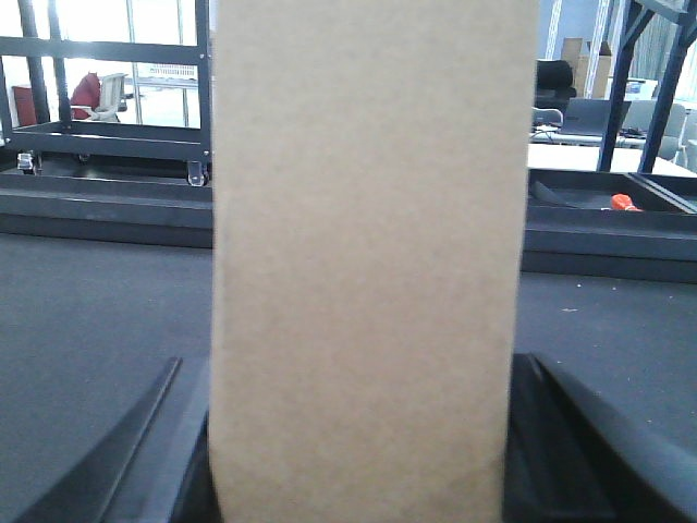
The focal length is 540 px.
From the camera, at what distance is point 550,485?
7.6 cm

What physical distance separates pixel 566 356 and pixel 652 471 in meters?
0.69

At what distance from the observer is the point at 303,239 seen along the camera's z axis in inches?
3.45

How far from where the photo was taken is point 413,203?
8.6 centimetres

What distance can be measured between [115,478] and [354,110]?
0.208 ft

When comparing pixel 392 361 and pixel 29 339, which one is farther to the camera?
pixel 29 339

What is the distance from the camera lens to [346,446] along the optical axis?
0.09 metres

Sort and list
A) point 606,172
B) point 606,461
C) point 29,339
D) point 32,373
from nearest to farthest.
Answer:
point 606,461
point 32,373
point 29,339
point 606,172

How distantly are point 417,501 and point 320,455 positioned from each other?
0.059 feet

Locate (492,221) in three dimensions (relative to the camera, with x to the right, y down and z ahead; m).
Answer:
(0.023, -0.004, 0.087)

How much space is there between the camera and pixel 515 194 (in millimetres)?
87

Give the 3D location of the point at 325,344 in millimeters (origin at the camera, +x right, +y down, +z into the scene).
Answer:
(-4, 17, 88)

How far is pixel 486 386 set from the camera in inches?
3.50

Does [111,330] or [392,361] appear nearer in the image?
[392,361]

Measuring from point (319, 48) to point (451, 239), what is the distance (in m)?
0.04

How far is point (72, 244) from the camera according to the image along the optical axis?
106.3 centimetres

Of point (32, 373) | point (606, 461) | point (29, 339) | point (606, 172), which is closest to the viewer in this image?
point (606, 461)

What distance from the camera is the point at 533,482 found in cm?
7.8

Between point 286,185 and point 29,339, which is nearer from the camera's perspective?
point 286,185

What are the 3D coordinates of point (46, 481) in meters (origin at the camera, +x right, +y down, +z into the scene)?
(-0.275, 0.217, 0.494)

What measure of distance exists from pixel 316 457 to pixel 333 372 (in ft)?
0.05

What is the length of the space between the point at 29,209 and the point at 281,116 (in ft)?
3.65

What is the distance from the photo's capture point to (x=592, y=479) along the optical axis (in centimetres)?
7.7
